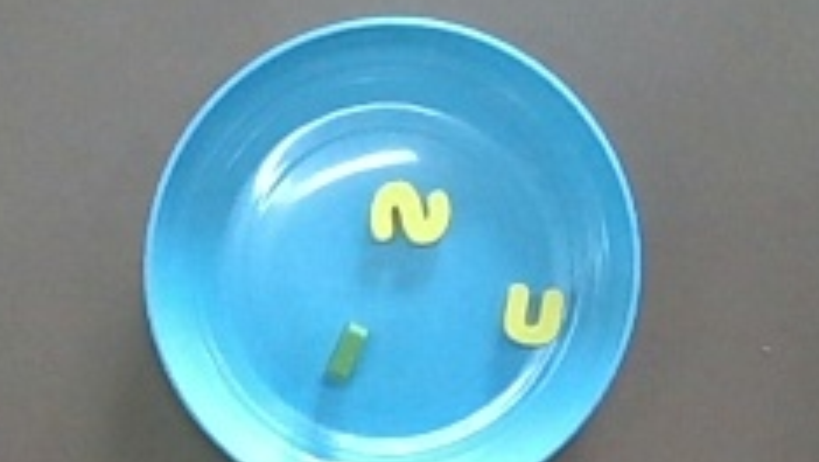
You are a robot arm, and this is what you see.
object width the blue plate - 19.5 centimetres.
